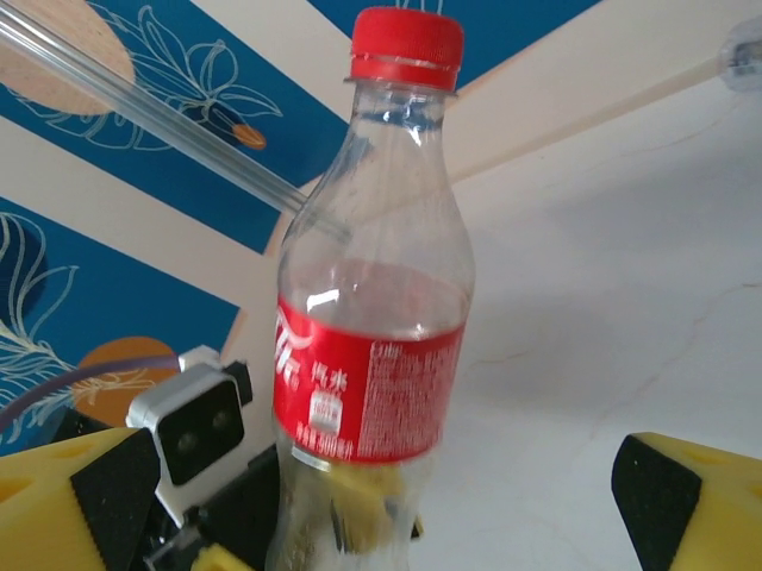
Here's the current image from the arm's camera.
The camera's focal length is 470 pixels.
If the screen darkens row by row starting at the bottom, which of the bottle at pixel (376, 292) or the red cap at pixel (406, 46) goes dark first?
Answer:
the bottle
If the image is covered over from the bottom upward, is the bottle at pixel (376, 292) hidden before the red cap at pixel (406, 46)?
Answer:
yes
